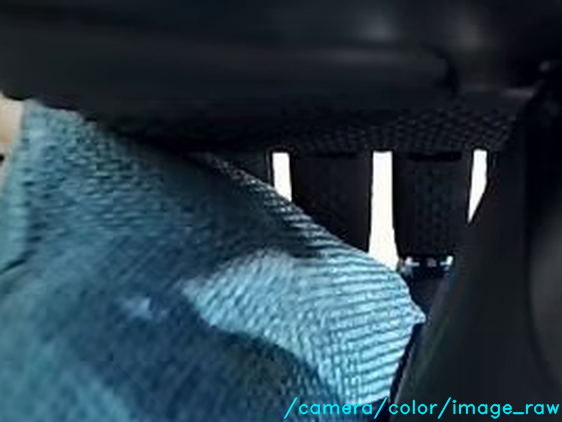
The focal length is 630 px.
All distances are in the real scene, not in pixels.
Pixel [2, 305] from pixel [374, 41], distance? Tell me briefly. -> I'd say 51 millimetres.
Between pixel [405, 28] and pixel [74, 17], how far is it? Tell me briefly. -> Just about 31 millimetres.
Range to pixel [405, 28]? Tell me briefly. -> 58 millimetres.
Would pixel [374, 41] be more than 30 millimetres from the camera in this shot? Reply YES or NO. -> YES
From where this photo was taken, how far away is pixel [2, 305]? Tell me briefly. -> Depth: 79 millimetres.
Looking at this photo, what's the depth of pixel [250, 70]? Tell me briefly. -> It's 67 millimetres away.
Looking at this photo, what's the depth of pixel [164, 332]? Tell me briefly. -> Roughly 78 millimetres.
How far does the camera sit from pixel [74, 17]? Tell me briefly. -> Looks like 65 millimetres.
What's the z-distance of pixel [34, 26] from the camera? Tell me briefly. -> That's 67 millimetres.
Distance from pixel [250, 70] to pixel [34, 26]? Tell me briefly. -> I get 20 millimetres.
